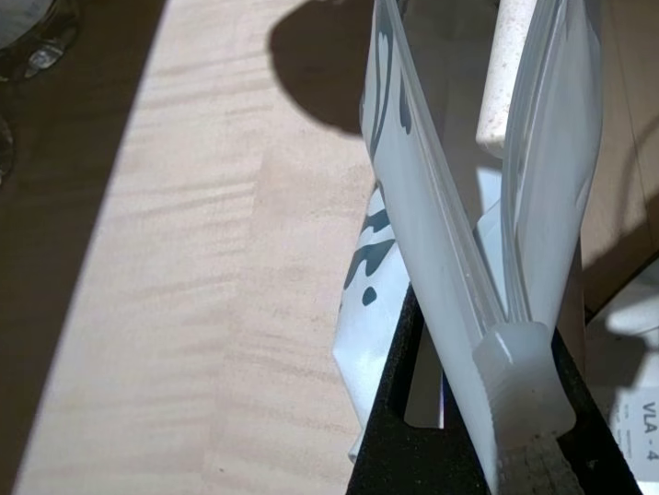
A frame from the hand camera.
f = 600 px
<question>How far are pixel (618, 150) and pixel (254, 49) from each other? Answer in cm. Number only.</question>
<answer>89.9</answer>
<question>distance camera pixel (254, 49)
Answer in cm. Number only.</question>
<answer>30.0</answer>
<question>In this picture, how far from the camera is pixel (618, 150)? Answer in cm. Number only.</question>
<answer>100.8</answer>
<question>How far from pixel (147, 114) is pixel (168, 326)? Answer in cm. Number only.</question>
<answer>11.4</answer>
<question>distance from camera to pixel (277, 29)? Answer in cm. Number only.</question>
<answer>30.1</answer>
